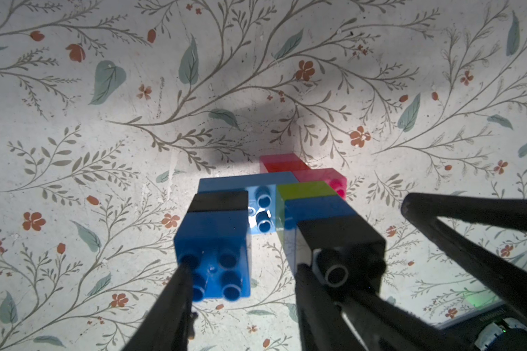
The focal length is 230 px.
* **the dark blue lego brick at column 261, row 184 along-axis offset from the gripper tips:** 5 cm.
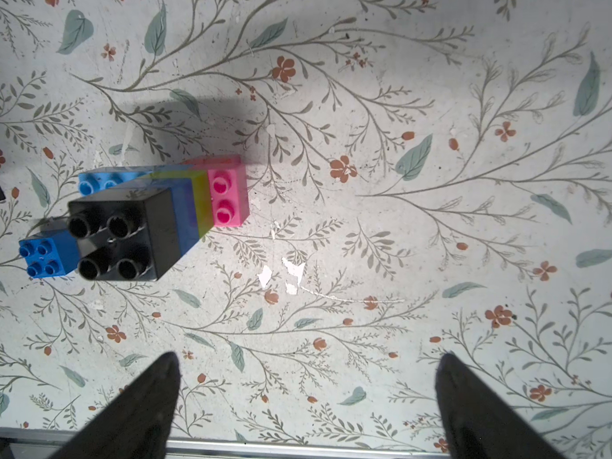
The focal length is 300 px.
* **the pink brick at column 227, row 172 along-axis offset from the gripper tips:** 9 cm.
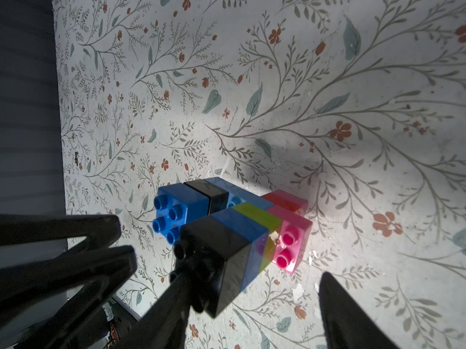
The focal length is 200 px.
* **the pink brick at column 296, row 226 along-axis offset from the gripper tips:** 4 cm.
